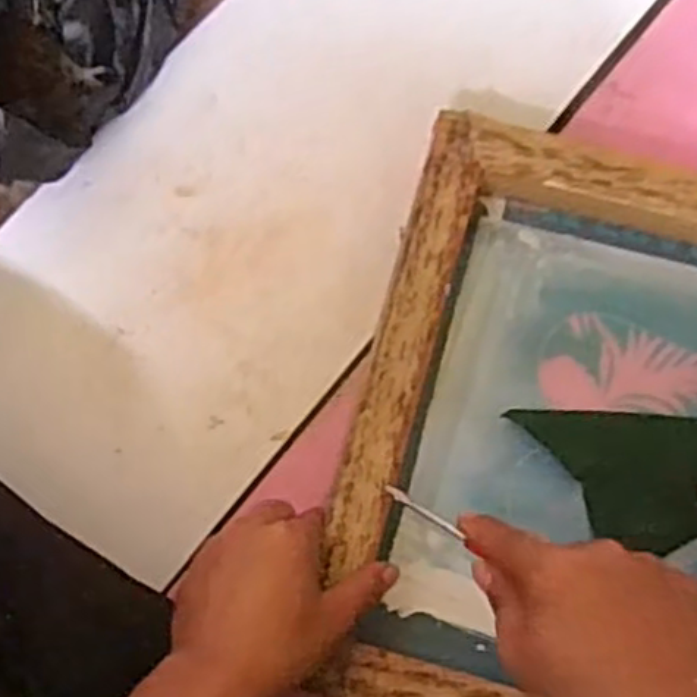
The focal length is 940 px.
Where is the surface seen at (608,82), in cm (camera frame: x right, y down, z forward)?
(16.6, -17.2, 66.8)

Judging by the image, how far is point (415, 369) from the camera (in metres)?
0.584

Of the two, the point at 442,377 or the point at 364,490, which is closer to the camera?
the point at 364,490

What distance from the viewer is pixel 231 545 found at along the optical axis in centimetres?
49.8

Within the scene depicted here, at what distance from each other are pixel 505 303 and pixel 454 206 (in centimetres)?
7.4

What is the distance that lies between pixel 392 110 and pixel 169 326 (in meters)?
0.208

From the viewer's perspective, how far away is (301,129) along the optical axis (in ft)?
2.124

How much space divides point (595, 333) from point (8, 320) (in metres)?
0.379

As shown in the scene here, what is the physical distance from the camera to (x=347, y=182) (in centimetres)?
63.9

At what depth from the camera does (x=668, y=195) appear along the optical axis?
622 millimetres

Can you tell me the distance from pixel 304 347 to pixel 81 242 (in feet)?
0.535

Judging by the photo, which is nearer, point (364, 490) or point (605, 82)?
point (364, 490)

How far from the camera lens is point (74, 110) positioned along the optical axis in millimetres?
606

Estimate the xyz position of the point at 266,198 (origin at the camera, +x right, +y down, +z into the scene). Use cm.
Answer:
(-5.7, -9.8, 63.4)

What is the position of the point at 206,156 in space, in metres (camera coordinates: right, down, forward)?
(-0.098, -0.128, 0.637)

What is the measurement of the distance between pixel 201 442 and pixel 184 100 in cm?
23.2

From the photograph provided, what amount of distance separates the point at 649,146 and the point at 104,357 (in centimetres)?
37.8

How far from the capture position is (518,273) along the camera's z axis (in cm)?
63.8

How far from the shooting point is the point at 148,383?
0.601 m

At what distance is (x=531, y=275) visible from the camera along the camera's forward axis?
639 mm

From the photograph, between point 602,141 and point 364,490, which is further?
point 602,141
